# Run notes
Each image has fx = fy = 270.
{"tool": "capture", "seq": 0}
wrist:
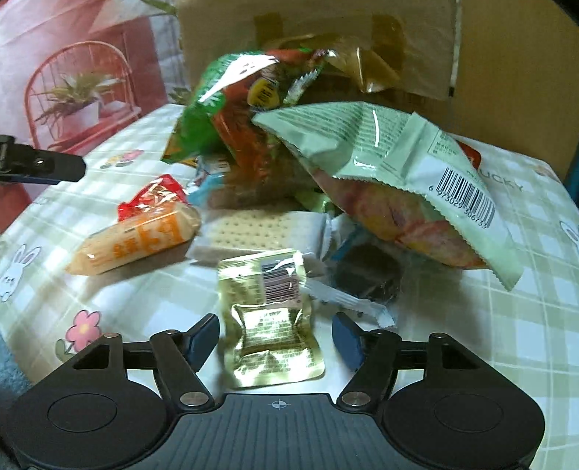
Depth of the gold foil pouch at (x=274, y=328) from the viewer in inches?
5.6 inches
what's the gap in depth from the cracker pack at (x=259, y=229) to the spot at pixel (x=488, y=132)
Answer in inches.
11.1 inches
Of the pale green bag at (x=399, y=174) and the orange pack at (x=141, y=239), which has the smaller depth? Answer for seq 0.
The pale green bag
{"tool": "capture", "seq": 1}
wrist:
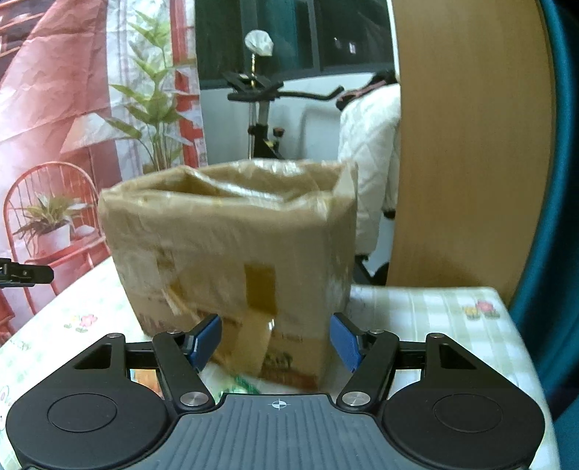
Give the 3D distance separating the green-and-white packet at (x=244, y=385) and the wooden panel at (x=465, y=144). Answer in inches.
21.8 inches
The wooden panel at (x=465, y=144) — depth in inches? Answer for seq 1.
17.1 inches
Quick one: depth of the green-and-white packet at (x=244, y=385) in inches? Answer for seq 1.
11.3 inches
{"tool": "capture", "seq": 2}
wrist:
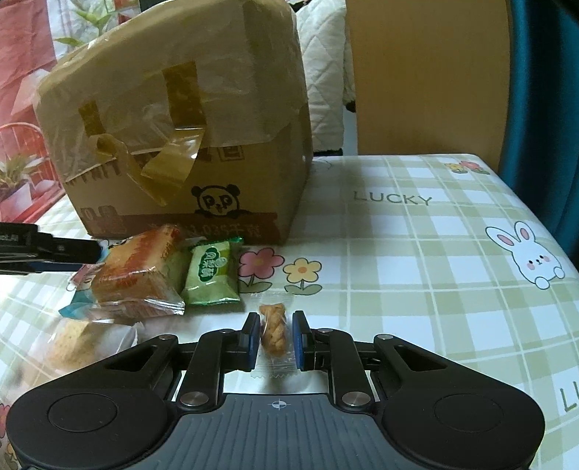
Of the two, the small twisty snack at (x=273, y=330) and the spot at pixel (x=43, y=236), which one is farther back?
The spot at pixel (x=43, y=236)
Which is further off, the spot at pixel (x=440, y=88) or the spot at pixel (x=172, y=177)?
The spot at pixel (x=440, y=88)
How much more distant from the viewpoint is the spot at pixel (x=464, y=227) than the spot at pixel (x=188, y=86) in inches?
2.7 inches
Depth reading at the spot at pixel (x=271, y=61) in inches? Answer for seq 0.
7.6 inches
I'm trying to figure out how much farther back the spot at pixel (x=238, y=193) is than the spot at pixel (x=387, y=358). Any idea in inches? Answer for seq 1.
14.3 inches
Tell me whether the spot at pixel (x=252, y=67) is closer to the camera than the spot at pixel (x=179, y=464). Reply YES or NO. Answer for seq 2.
NO
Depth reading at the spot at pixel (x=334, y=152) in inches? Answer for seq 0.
5.4 inches
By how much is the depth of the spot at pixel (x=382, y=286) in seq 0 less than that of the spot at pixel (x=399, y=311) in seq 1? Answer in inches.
9.6 inches
